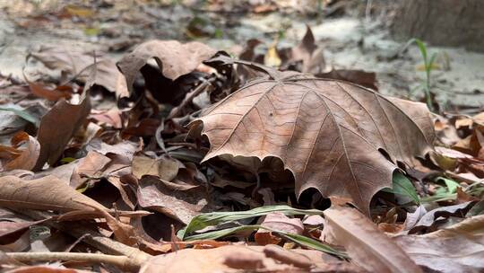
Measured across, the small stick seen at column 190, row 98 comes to 0.6 cm.
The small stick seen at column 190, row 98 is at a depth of 66.8 cm.
